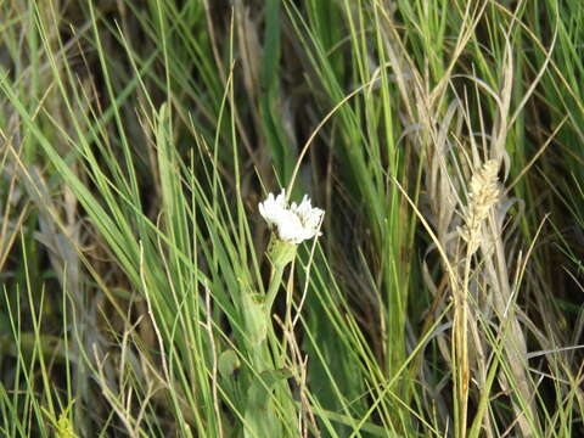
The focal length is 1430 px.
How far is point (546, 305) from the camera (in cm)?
80.7
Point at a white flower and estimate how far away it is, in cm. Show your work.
Pixel: (291, 218)
Edges: (259, 205), (318, 229)
Apparent size = √((318 − 259)² + (229 − 205)²) = 64 px
Physical size ≈ 2.8 cm
Depth = focal length × physical size ÷ apparent size = 1430 × 2.8 ÷ 64 = 62.6 cm
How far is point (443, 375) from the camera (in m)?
0.806
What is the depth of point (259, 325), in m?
0.648
